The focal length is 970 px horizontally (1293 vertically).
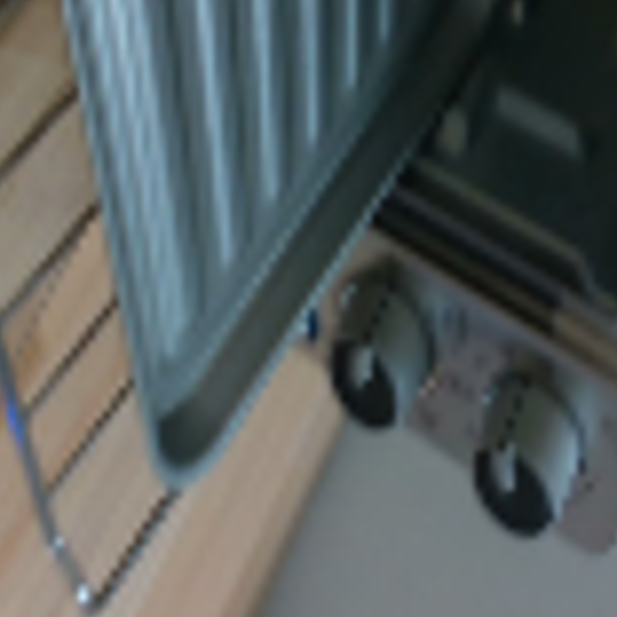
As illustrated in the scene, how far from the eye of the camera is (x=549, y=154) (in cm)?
33.7

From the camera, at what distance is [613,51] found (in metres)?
0.356

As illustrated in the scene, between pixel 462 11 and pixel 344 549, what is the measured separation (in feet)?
1.418

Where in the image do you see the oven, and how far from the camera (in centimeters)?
(597,185), 33.0 centimeters

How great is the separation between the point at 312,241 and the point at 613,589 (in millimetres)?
501

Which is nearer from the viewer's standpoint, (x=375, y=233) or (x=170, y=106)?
(x=170, y=106)

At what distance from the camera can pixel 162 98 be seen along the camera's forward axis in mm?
226

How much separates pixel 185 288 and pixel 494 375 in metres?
0.128

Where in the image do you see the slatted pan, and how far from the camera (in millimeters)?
(264, 106), 267 millimeters

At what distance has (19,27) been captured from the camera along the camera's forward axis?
1.038 ft

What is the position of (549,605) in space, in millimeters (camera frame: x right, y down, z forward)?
(178, 164, 715)

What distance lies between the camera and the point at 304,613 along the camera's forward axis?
0.700 m

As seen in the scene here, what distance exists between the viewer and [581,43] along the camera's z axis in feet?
1.176

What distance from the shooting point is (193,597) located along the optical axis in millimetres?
571

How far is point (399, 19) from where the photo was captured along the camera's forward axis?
1.051ft

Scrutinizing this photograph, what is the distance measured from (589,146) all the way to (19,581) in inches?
10.07

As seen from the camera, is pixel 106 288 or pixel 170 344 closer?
pixel 170 344

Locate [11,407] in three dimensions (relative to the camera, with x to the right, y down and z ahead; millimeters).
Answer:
(-67, 17, 224)

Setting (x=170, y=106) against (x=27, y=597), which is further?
(x=27, y=597)
